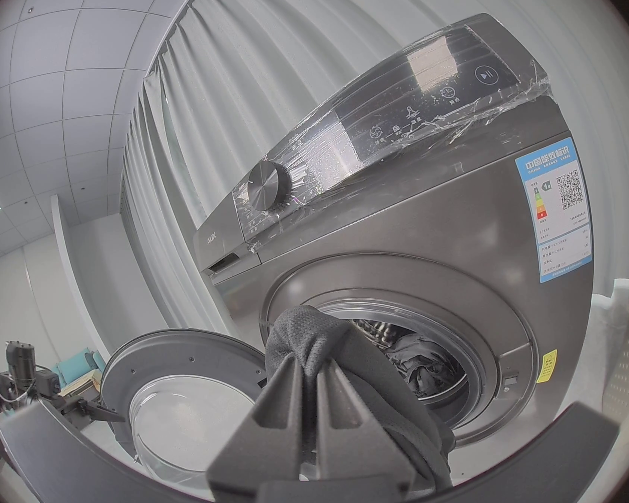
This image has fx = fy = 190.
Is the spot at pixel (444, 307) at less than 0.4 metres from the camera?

Yes.

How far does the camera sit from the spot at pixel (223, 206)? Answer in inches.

Approximately 12.0 inches.

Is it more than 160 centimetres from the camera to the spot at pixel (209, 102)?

No.

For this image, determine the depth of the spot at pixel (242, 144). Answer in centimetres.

Roughly 91.5 centimetres from the viewpoint.

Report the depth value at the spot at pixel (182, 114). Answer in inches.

About 41.4 inches.

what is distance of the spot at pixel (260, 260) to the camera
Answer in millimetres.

Its depth is about 289 millimetres.

